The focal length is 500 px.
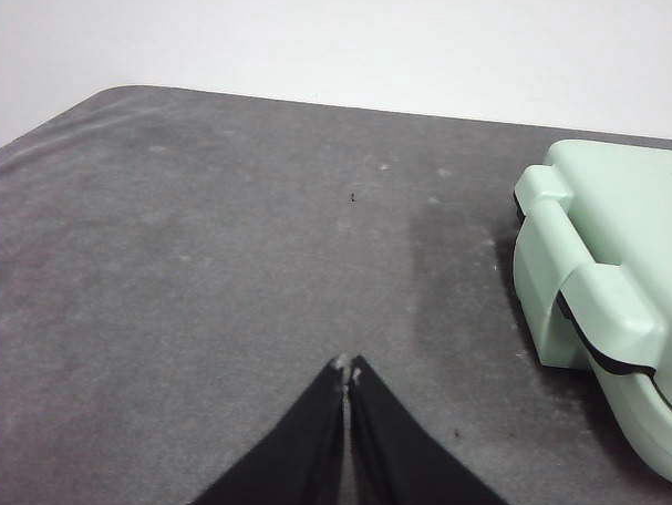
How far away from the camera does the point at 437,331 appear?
1.027 ft

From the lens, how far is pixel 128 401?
0.831 ft

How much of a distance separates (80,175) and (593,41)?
0.610 metres

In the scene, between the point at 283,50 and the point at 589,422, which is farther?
the point at 283,50

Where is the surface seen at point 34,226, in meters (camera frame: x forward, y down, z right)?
(0.379, -0.019, -0.222)

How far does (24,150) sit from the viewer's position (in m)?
0.489

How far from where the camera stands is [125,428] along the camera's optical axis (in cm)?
24.0

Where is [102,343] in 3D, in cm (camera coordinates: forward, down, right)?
(28.4, 5.1, -13.0)

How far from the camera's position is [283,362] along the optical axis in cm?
28.2

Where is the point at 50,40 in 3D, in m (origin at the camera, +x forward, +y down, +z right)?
(0.658, -0.273, -0.367)

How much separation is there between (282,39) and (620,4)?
0.415 metres

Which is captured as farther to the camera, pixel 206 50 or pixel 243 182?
pixel 206 50

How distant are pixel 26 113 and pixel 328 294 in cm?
60.1

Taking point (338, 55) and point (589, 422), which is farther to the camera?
point (338, 55)

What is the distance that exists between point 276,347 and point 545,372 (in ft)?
0.513

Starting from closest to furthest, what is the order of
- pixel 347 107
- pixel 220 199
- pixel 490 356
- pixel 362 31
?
pixel 490 356, pixel 220 199, pixel 362 31, pixel 347 107

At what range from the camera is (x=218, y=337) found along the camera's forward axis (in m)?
0.295

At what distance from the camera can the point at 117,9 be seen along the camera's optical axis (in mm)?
637

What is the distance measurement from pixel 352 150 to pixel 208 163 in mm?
159

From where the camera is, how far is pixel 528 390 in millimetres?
277

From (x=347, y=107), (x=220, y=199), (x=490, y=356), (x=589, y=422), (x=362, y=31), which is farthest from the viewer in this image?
(x=347, y=107)

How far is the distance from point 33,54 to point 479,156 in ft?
1.921

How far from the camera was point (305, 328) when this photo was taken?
0.307 meters
